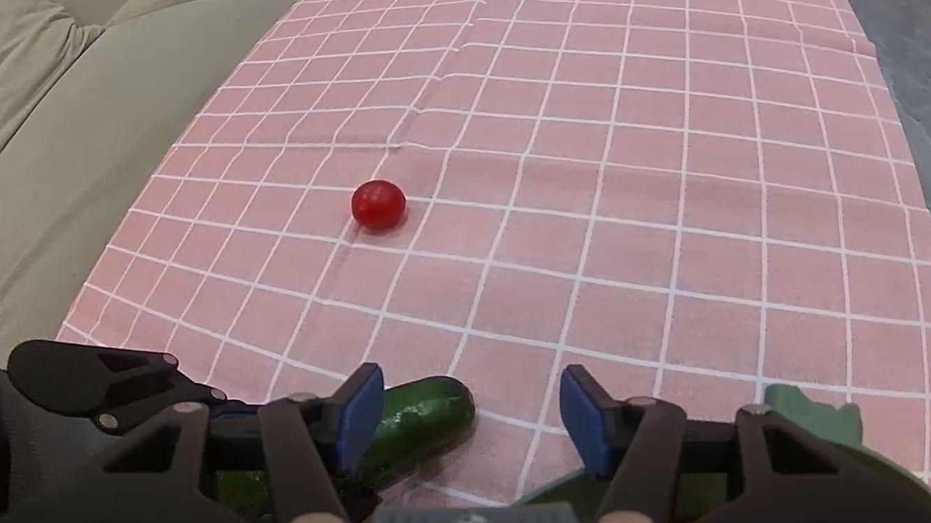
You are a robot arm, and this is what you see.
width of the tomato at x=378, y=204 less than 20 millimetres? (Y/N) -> N
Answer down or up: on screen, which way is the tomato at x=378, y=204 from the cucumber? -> Up
